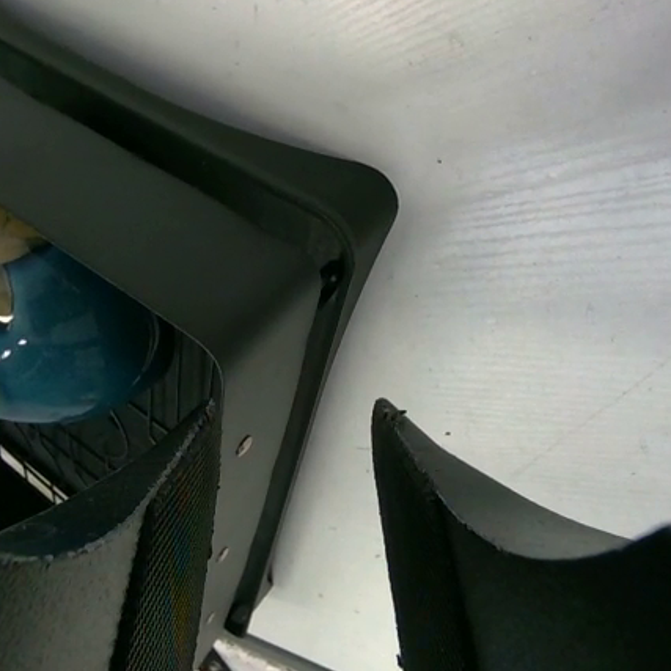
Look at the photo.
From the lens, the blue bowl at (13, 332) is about 21.5 cm away.
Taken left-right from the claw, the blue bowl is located 10.0 cm to the left.
